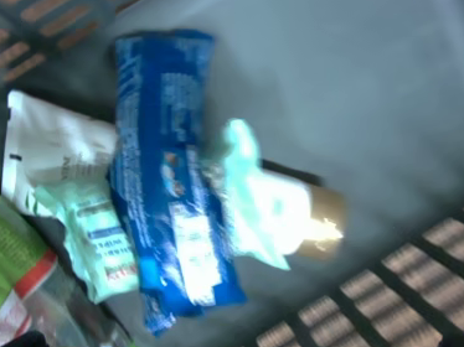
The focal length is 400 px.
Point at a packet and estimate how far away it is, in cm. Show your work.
Location: (166, 201)
Opposite edges: (152, 33), (187, 315)
Size in the image = √((187 − 152)² + (315 − 33)²) = 284 px
Physical size ≈ 16.5 cm
Distance from the camera = focal length × physical size / size in the image = 400 × 16.5 / 284 = 23.2 cm
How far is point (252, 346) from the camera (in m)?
0.30
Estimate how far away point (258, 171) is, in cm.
25.0
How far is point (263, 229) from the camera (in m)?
0.25
